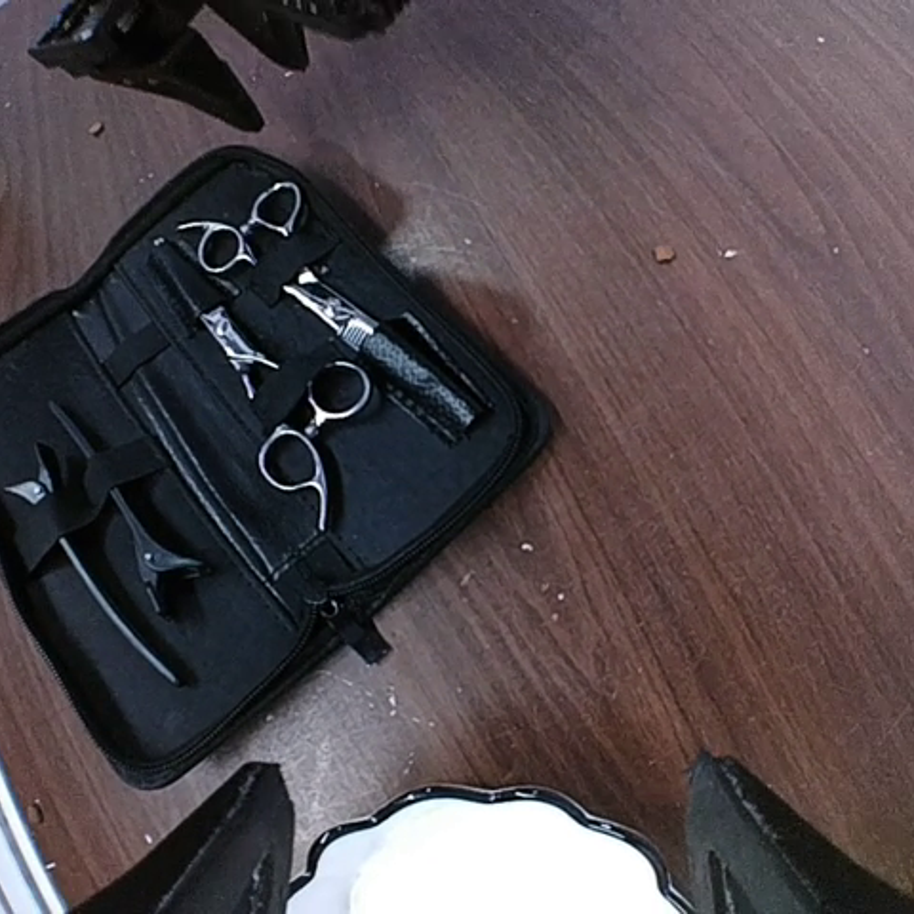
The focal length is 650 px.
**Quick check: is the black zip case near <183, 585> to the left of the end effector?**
yes

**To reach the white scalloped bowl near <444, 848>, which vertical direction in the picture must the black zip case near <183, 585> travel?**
down

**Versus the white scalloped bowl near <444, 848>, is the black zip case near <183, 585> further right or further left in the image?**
left

